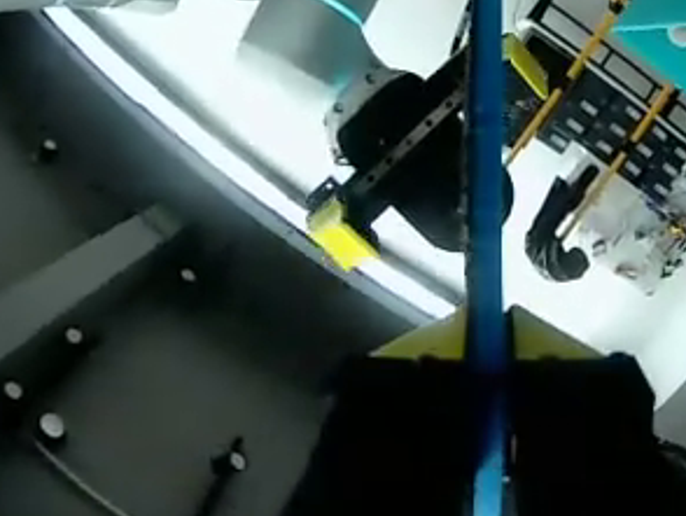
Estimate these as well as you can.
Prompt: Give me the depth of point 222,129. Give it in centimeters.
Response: approximately 348.1 cm

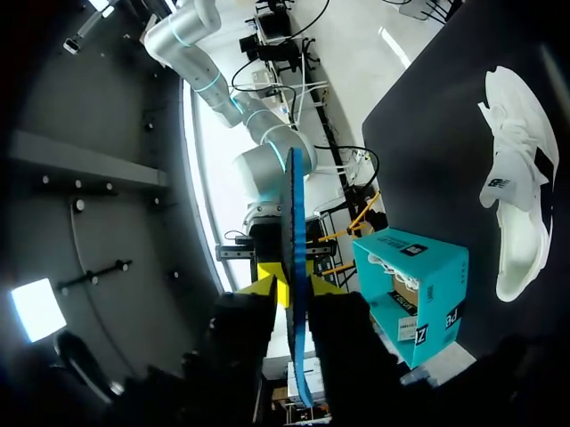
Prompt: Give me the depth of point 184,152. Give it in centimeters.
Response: approximately 274.1 cm

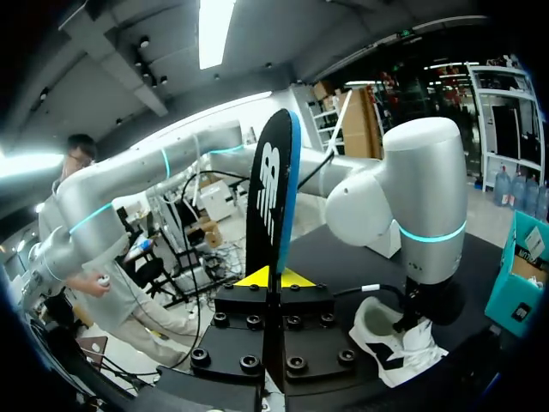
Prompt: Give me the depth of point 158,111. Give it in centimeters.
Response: approximately 332.2 cm

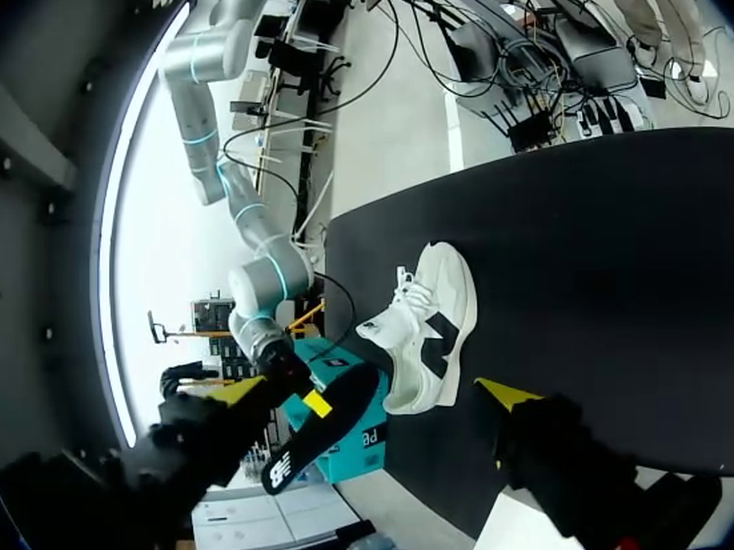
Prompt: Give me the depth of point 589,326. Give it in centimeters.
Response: approximately 25.7 cm

